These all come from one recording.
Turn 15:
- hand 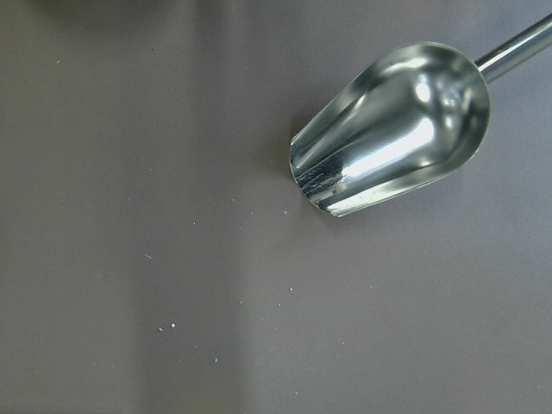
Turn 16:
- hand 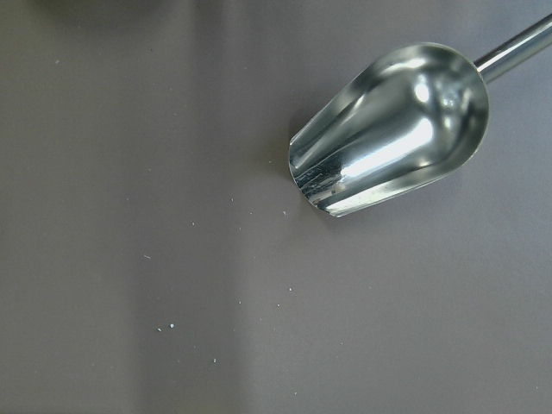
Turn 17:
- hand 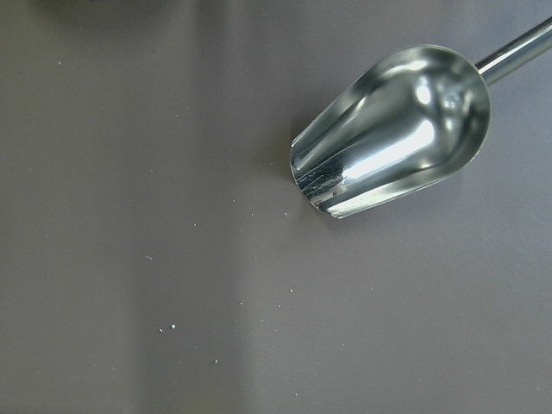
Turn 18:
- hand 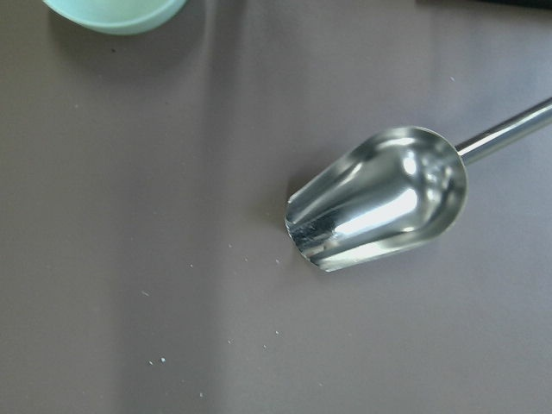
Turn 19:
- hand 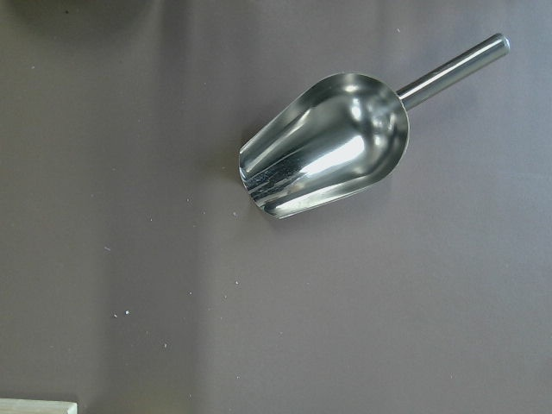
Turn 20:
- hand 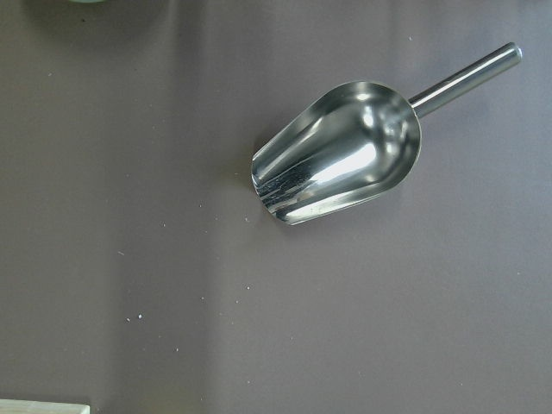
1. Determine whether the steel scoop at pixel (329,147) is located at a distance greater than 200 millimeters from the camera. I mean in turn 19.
Yes.
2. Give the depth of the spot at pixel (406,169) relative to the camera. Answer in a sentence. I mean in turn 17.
The camera is separated from the spot at pixel (406,169) by 294 millimeters.
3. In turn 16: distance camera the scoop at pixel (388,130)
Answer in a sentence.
The camera is separated from the scoop at pixel (388,130) by 289 millimeters.
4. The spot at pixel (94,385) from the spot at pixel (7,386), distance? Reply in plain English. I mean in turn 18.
Straight-line distance, the spot at pixel (94,385) to the spot at pixel (7,386): 73 millimeters.
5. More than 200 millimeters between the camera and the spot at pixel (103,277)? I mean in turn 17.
Yes.
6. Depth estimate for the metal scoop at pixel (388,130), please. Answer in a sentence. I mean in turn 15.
The metal scoop at pixel (388,130) sits 289 millimeters from the camera.
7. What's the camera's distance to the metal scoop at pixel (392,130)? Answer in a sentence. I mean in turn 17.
The metal scoop at pixel (392,130) has a depth from the camera of 289 millimeters.
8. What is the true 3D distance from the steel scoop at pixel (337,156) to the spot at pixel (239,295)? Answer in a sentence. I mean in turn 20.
The direct distance between the steel scoop at pixel (337,156) and the spot at pixel (239,295) works out to 153 millimeters.
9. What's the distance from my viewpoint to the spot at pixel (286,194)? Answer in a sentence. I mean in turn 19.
The estimated depth of the spot at pixel (286,194) from the camera is 344 millimeters.
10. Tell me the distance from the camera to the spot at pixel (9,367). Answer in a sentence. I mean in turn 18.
From the lens, the spot at pixel (9,367) is about 331 millimeters away.
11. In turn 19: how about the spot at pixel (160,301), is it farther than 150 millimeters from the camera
Yes.
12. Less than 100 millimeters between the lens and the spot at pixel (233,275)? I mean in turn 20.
No.
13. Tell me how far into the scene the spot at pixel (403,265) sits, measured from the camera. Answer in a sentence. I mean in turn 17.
The distance between the lens and the spot at pixel (403,265) is 323 millimeters.
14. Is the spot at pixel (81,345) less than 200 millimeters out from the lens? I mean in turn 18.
No.
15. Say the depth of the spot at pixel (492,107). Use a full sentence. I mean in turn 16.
The distance from the camera to the spot at pixel (492,107) comes out to 316 millimeters.
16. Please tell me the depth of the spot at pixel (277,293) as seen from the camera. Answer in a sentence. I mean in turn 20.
The spot at pixel (277,293) appears at a camera distance of 366 millimeters.
